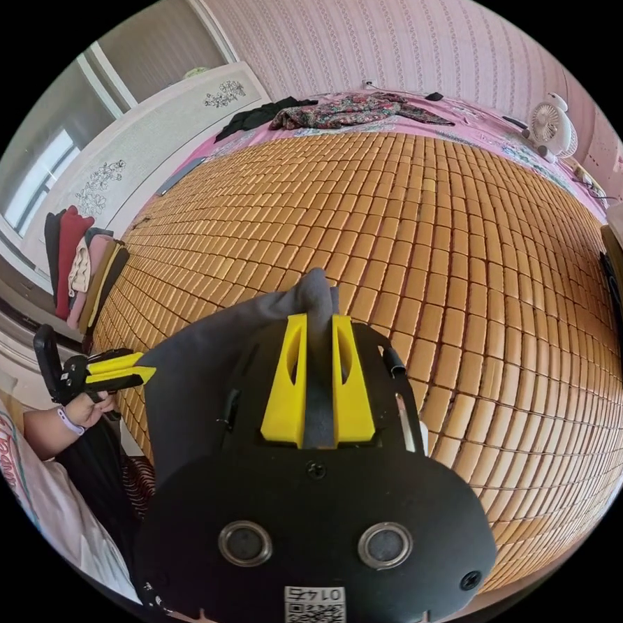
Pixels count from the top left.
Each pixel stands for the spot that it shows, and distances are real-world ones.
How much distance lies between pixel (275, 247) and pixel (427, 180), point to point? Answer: ~8.7 in.
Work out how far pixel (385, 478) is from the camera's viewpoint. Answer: ~1.5 in.
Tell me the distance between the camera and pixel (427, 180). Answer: ~7.8 in.
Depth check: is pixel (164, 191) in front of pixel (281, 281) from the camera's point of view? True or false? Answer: False.
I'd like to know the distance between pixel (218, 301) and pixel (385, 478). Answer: ~8.5 in.
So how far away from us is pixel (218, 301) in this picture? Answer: ~8.1 in.
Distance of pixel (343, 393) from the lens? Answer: ~2.7 in.
